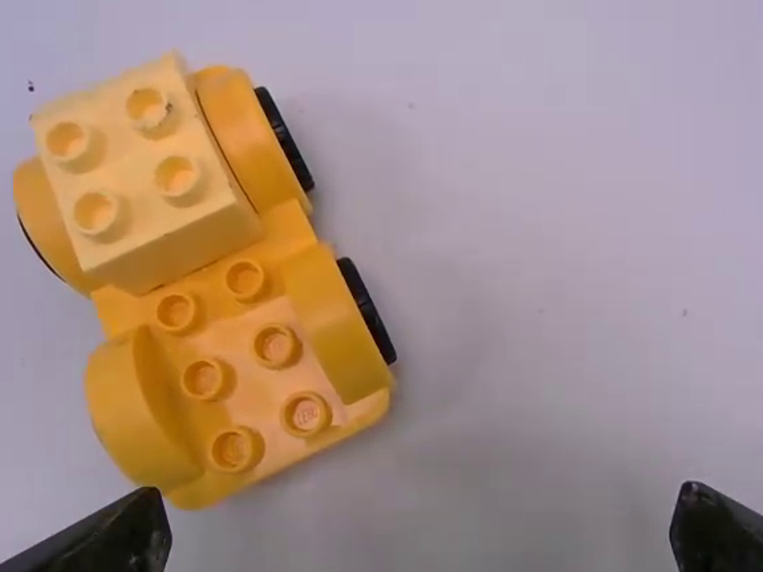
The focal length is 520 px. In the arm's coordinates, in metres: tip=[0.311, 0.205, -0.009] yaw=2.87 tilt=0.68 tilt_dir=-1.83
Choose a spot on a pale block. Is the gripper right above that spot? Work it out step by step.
Pale block: pixel (151, 173)
Going straight down, the gripper lands at: (424, 499)
Offset right in the picture ~ -0.050 m
Offset up in the picture ~ 0.062 m
Picture right, in the arm's axes = (cos(yaw), sin(yaw)) = (cos(2.87), sin(2.87)) = (-0.963, 0.268)
Picture up, in the arm's axes = (-sin(yaw), cos(yaw)) = (-0.268, -0.963)
Move = offset right * picture right + offset up * picture up = -0.050 * (-0.963, 0.268) + 0.062 * (-0.268, -0.963) = (0.032, -0.073) m
Target = tip + move = (0.311, 0.205) + (0.032, -0.073) = (0.343, 0.132) m
Distance to move = sqrt(0.032**2 + (-0.073)**2) = 0.080 m
Lined up (within 0.02 m)? 0.080 >= 0.02, so no
